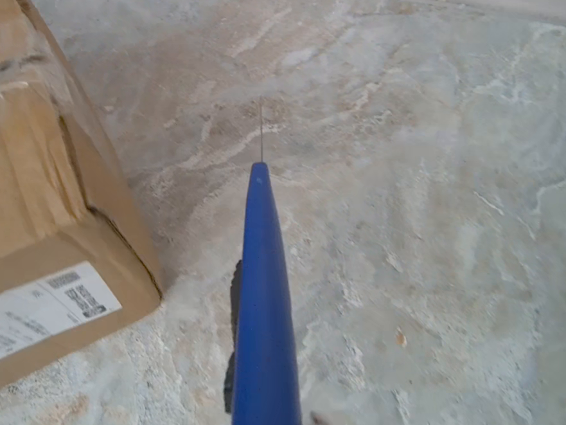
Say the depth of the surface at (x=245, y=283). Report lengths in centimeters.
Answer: about 10.7 centimeters
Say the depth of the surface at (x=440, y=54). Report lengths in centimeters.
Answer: about 40.5 centimeters
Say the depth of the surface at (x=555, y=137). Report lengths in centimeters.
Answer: about 37.9 centimeters
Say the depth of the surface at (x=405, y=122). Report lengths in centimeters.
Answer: about 37.4 centimeters
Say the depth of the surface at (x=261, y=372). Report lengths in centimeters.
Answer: about 8.8 centimeters
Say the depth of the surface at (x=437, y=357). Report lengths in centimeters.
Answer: about 30.3 centimeters
